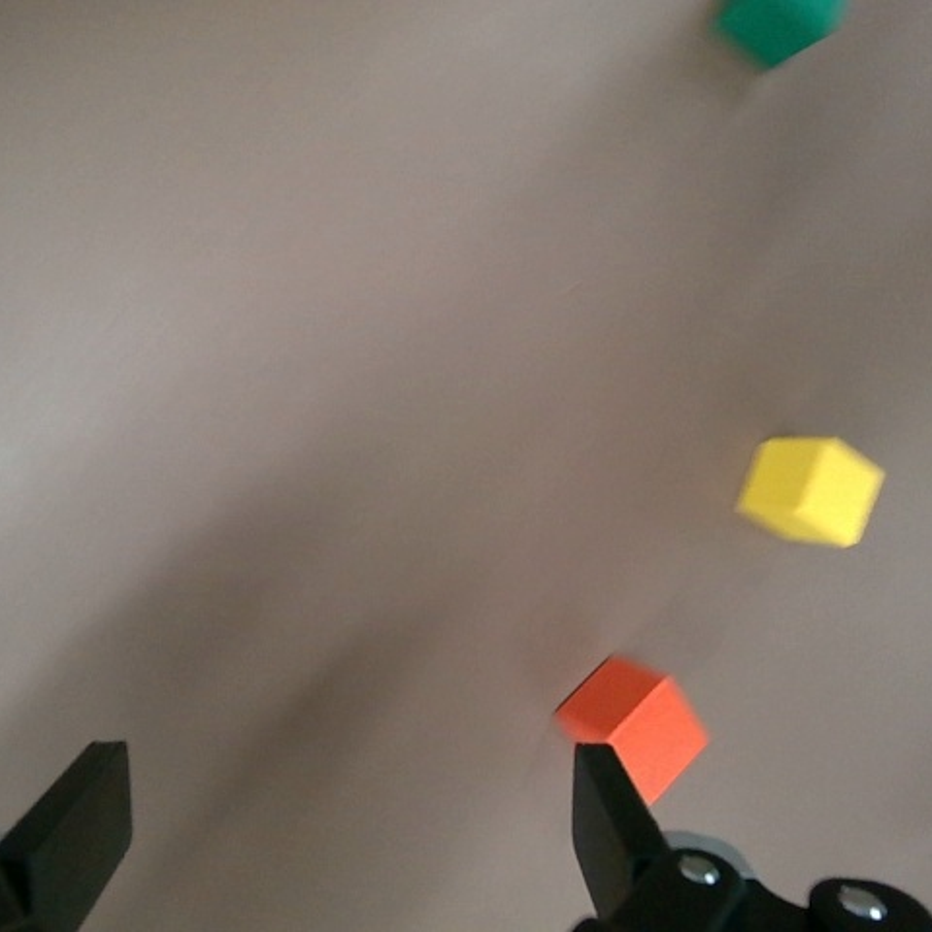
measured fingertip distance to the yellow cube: 36.9 cm.
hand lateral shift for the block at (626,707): 12.8 cm right.
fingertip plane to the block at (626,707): 22.5 cm.
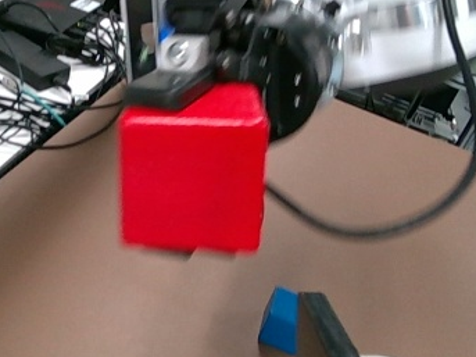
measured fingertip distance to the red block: 7.0 cm.
